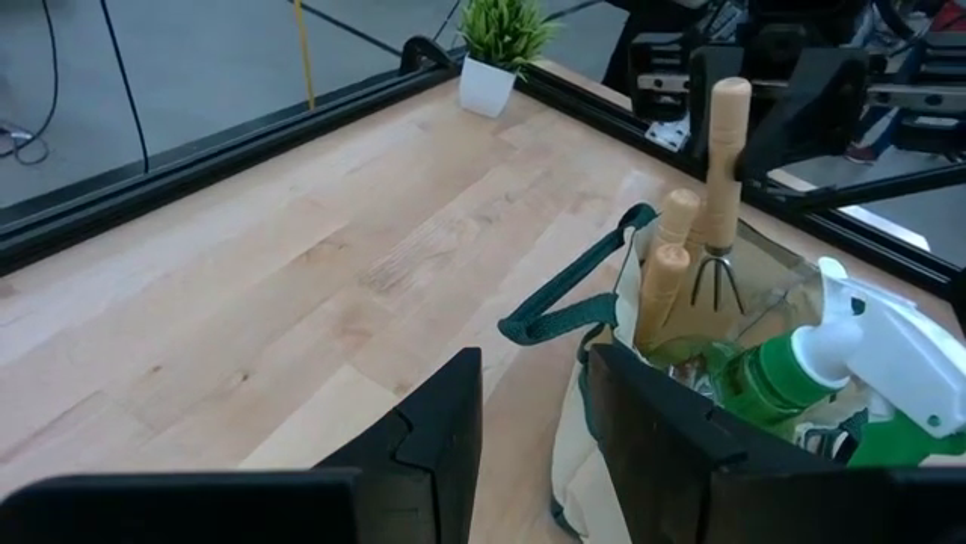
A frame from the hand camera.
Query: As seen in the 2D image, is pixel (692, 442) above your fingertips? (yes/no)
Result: No
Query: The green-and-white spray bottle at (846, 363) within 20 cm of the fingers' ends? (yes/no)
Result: Yes
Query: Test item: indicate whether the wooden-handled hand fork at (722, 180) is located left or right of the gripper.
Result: Right
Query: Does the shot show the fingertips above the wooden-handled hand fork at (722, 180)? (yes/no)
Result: No
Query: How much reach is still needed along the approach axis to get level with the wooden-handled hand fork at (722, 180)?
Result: 6.0 in
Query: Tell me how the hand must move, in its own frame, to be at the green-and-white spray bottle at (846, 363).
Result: 5.1 in to the right, 1.6 in down, 2.8 in forward
